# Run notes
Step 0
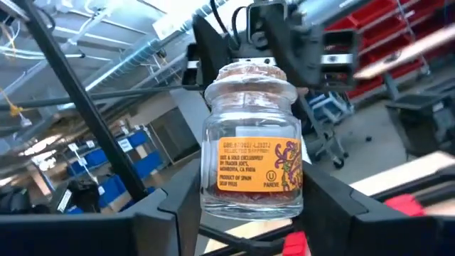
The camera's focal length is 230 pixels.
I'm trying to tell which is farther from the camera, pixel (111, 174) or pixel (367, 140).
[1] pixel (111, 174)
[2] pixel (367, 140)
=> 1
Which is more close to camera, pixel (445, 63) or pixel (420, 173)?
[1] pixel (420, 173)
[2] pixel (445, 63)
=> 1
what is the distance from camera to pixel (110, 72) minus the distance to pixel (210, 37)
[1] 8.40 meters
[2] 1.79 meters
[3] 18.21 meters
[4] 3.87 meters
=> 4
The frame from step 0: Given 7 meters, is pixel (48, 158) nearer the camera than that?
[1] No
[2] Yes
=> 2
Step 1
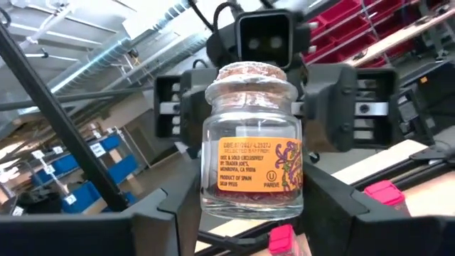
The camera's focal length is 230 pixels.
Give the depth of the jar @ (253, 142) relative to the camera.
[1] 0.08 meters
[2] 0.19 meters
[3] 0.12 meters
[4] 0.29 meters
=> 1
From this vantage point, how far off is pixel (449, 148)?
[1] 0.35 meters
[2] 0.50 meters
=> 2
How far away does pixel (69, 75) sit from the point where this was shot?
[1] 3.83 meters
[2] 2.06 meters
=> 1
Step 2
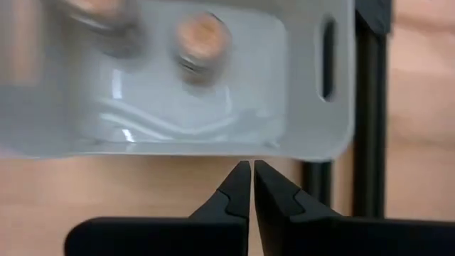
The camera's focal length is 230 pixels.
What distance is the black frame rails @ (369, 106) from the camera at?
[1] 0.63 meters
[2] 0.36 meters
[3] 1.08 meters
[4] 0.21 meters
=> 4
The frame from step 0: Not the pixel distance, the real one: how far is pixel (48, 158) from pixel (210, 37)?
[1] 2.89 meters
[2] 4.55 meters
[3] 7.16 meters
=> 2
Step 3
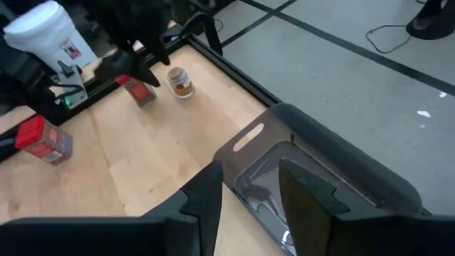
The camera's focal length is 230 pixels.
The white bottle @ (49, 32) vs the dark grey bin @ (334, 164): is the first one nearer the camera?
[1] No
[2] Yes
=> 1
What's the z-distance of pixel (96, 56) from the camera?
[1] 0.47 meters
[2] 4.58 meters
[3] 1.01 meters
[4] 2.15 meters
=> 4
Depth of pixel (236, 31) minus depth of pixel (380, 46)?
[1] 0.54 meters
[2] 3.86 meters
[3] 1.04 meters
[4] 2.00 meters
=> 1
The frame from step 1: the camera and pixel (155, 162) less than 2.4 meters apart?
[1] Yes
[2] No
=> 2
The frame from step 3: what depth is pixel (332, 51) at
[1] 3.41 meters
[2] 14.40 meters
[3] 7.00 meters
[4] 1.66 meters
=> 4
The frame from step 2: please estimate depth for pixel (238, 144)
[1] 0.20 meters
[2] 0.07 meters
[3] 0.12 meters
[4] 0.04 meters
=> 1
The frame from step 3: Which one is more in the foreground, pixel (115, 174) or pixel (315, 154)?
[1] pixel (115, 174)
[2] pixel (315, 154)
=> 2
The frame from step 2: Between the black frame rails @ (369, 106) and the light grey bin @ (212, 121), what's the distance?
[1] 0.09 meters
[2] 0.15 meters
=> 2
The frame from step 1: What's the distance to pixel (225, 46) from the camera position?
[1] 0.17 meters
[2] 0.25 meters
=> 2
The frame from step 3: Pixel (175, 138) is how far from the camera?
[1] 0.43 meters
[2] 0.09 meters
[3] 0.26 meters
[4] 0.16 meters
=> 1
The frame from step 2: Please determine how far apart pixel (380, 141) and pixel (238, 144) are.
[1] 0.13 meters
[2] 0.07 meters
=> 1
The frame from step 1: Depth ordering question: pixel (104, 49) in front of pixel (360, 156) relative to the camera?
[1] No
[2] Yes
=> 1
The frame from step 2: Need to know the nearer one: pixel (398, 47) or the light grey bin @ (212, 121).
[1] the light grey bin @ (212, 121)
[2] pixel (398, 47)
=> 1
